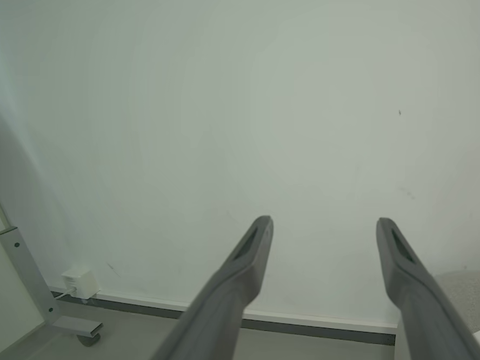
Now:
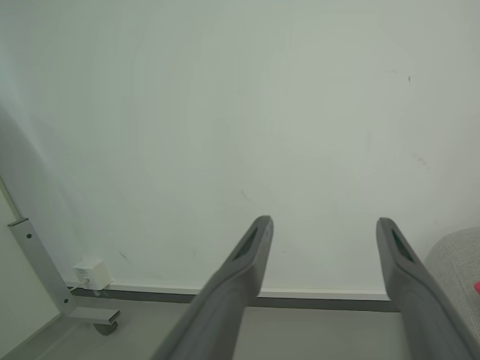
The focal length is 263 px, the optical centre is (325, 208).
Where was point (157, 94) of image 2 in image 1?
[147, 113]
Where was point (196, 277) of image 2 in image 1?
[182, 293]
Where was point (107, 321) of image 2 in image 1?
[89, 333]
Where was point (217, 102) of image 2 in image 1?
[205, 124]
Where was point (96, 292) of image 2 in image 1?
[83, 300]
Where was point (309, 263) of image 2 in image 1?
[294, 288]
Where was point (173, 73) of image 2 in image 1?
[163, 93]
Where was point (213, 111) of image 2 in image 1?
[201, 133]
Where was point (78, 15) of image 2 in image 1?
[72, 31]
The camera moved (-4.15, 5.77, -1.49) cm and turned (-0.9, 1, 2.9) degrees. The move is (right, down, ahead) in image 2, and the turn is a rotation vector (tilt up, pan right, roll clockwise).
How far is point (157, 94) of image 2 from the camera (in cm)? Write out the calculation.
In image 1: (147, 113)
Lens distortion: small
Without the rotation = (147, 113) rotated by (0.9, -1, -2.9) degrees = (134, 117)
Parallax in x = 134 − 157 = -23 px
Pixels from centre = 134 − 325 = -191 px
Depth = (focal length × move right − pixels from centre × move ahead) / parallax = (263 × (-4.15) − (-191) × (-1.49)) / (-23) = (-1091.45 − 284.59) / (-23) = -1376.04 / (-23) = 59.8 cm
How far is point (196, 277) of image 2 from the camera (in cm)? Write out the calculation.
In image 1: (182, 293)
Lens distortion: small
Without the rotation = (182, 293) rotated by (0.9, -1, -2.9) degrees = (181, 297)
Parallax in y = 297 − 277 = 20 px
Pixels from centre = 297 − 208 = 89 px
Depth = (focal length × move down − pixels from centre × move ahead) / parallax = (263 × 5.77 − 89 × (-1.49)) / 20 = (1517.51 − (-132.61)) / 20 = 1650.12 / 20 = 82.5 cm
